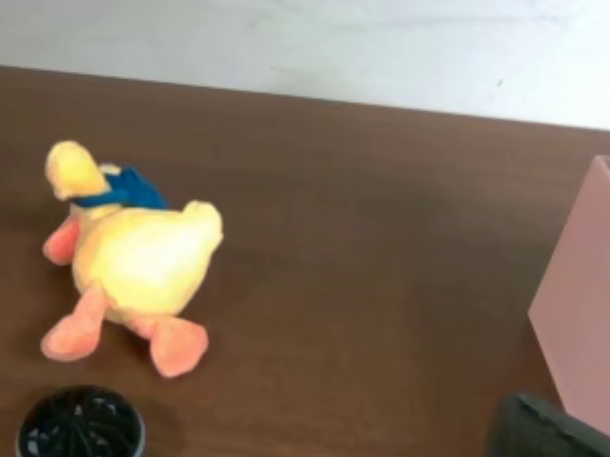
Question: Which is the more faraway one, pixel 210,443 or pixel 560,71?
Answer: The more distant is pixel 560,71.

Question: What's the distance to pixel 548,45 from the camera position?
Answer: Roughly 58.6 centimetres from the viewpoint.

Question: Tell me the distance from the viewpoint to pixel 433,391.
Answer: It's 34.1 centimetres away.

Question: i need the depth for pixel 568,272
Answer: Maybe 36.0 centimetres.

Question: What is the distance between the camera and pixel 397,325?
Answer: The depth is 37.6 centimetres.

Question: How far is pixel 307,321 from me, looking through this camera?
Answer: About 36.8 centimetres.

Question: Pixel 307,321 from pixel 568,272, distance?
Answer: About 13.4 centimetres, straight-line.

